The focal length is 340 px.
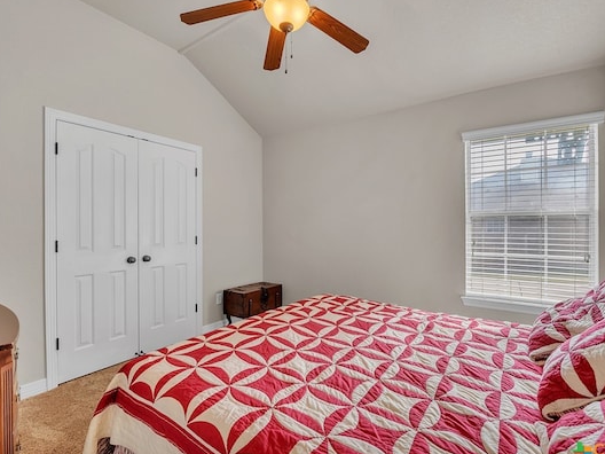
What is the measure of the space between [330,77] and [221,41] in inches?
43.4

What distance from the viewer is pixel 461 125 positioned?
3.10m

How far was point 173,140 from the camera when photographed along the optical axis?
3.42 metres

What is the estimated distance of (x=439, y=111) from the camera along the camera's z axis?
320 centimetres

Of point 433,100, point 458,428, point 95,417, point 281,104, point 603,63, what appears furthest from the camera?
point 281,104

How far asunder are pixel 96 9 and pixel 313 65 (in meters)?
1.90

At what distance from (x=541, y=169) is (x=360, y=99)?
5.75 ft

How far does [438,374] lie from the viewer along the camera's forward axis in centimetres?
135

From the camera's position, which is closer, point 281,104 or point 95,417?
point 95,417

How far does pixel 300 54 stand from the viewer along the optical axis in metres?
3.18

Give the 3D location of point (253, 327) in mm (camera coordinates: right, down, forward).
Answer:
(-286, 590, 1964)

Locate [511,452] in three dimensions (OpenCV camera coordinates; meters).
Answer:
(0.55, 0.59, 0.88)

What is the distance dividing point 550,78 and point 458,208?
4.03 feet

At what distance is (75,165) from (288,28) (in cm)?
207

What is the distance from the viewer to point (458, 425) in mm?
1004

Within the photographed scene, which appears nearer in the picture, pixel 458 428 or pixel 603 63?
pixel 458 428

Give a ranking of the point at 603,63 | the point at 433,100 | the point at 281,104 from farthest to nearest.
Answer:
the point at 281,104 → the point at 433,100 → the point at 603,63

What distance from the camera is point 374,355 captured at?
1.54m

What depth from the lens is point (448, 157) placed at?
10.3 feet

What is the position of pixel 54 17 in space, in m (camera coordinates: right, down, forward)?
(-1.90, -1.60, 2.59)

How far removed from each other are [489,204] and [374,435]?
8.60 feet

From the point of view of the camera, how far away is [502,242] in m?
2.95

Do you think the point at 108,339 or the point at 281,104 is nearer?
the point at 108,339
